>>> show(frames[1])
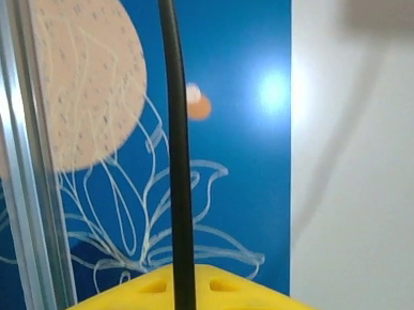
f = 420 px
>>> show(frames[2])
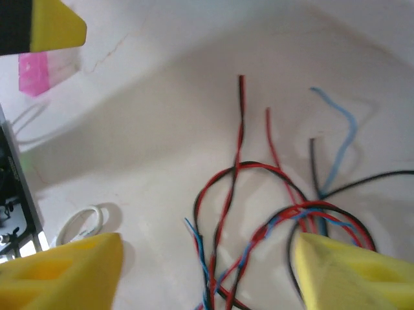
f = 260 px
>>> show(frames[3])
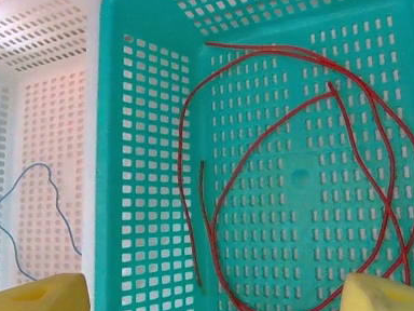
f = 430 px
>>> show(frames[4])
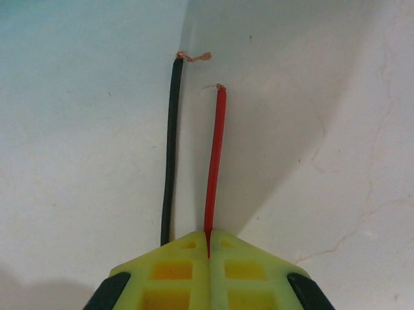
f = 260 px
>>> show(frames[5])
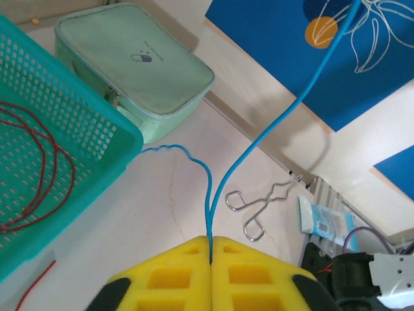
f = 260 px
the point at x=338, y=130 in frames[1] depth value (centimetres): 36.1
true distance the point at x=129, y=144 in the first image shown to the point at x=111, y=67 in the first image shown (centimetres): 7.9
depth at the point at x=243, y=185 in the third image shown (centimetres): 38.3
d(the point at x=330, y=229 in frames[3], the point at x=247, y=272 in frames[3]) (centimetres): 8.4
